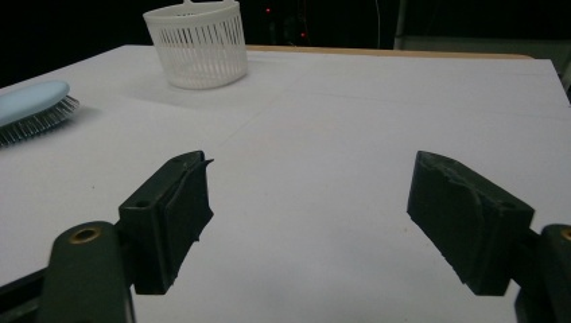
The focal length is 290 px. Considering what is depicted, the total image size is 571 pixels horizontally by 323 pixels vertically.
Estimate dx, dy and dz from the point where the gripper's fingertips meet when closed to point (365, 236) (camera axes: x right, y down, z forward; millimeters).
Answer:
(40, 39, 66)

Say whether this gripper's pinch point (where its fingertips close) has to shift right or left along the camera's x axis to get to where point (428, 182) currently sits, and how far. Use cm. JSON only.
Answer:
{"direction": "right", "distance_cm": 3.5}

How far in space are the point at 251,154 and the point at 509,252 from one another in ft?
0.690

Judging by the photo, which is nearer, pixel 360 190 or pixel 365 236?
pixel 365 236

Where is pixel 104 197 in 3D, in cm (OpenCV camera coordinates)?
(-14.4, 2.9, 23.2)

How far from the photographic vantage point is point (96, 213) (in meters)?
0.217

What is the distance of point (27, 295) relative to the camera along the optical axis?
5.9 cm

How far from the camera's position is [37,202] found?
0.773 feet

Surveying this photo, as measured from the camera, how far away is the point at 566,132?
0.243 meters

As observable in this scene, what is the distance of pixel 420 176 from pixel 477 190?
0.021m

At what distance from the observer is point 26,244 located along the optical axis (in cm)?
20.0

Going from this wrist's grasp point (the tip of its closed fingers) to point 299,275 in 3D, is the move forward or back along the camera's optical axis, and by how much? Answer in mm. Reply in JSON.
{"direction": "forward", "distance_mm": 49}

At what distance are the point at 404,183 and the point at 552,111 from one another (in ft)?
0.611

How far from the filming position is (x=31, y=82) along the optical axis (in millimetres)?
514

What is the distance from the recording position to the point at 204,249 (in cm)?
18.1

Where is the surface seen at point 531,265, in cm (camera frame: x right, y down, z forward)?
(5.3, 2.3, 6.3)

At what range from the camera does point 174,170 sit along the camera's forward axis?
84mm

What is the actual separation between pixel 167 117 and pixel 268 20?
175.4 centimetres

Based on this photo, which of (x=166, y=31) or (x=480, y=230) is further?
(x=166, y=31)

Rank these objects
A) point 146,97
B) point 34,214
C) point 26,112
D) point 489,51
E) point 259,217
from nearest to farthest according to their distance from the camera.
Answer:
point 259,217, point 34,214, point 26,112, point 146,97, point 489,51

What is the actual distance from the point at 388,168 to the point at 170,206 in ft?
0.620

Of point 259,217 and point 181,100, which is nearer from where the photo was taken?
point 259,217

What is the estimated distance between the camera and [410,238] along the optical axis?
0.569 feet

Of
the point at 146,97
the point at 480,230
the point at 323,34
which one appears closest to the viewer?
the point at 480,230

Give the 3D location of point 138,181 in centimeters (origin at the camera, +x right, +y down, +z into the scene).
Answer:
(-12.3, 1.7, 24.5)

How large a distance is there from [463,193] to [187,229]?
7.6 cm

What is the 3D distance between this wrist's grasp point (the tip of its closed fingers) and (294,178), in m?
0.115
